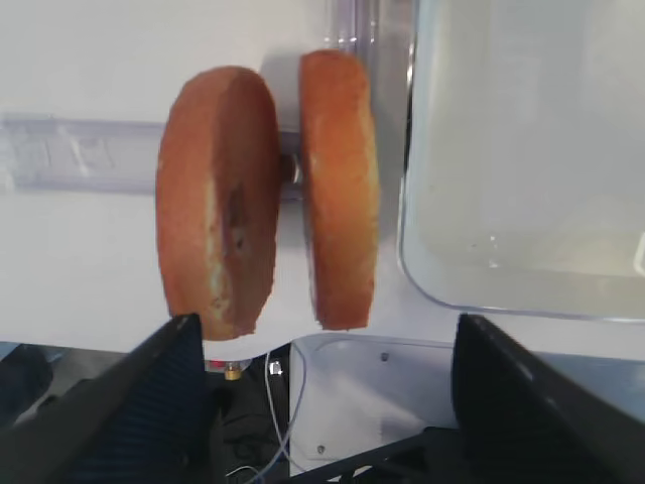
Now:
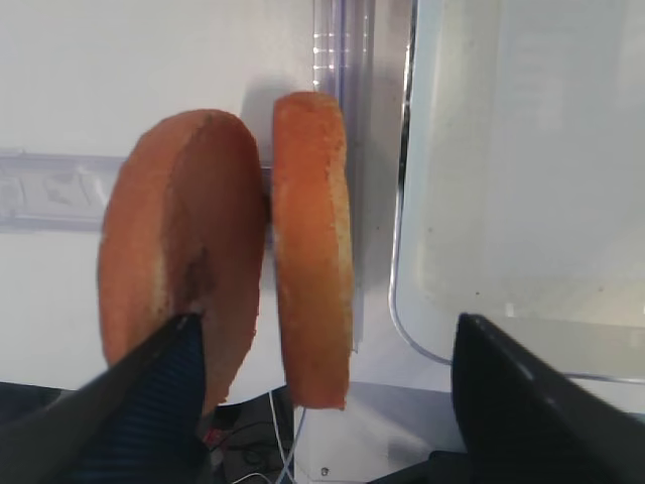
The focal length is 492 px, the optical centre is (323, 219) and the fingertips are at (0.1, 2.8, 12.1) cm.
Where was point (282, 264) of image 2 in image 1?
[319, 183]
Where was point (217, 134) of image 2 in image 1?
[246, 87]
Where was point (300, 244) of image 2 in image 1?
[334, 164]
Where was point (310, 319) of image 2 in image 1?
[344, 231]
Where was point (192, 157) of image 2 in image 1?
[231, 101]
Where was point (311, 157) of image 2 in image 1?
[341, 95]
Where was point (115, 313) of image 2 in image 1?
[172, 229]
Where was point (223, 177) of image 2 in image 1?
[251, 127]
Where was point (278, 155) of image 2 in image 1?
[309, 95]
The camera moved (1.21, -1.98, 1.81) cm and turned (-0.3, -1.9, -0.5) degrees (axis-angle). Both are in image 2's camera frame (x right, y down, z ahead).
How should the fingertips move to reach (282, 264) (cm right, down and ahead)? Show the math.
Same point in image 1: (319, 183)
Lens distortion: small
With the camera's turn undone = (319, 183) rotated by (0.3, 1.9, 0.5) degrees = (336, 180)
Disparity in y = 180 − 264 = -84 px
Pixels from centre = 180 − 219 = -39 px
Depth = (focal length × move down − pixels from centre × move ahead) / disparity = (492 × (-1.98) − (-39) × 1.81) / (-84) = (-974.16 − (-70.59)) / (-84) = -903.57 / (-84) = 10.8 cm
Right of the camera = (x − centre x) × depth / focal length = (282 − 323) × 10.8 / 492 = -0.9 cm
Down from the camera = (y − centre y) × depth / focal length = (264 − 219) × 10.8 / 492 = 1.0 cm
Offset = (right, down, depth) − fingertips = (-0.9, 1.0, 10.8) − (0.1, 2.8, 12.1) = (-1.0, -1.8, -1.3) cm
Would closing now pinch that exact spot? no
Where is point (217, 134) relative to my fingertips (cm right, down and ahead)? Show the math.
Same point in image 1: (246, 87)
Lens distortion: small
With the camera's turn undone = (246, 87) rotated by (0.3, 1.9, 0.5) degrees = (264, 84)
Disparity in y = 84 − 134 = -50 px
Pixels from centre = 84 − 219 = -135 px
Depth = (focal length × move down − pixels from centre × move ahead) / disparity = (492 × (-1.98) − (-135) × 1.81) / (-50) = (-974.16 − (-244.35)) / (-50) = -729.81 / (-50) = 14.6 cm
Right of the camera = (x − centre x) × depth / focal length = (217 − 323) × 14.6 / 492 = -3.1 cm
Down from the camera = (y − centre y) × depth / focal length = (134 − 219) × 14.6 / 492 = -2.5 cm
Offset = (right, down, depth) − fingertips = (-3.1, -2.5, 14.6) − (0.1, 2.8, 12.1) = (-3.2, -5.3, 2.5) cm
Would closing now pinch that exact spot? no
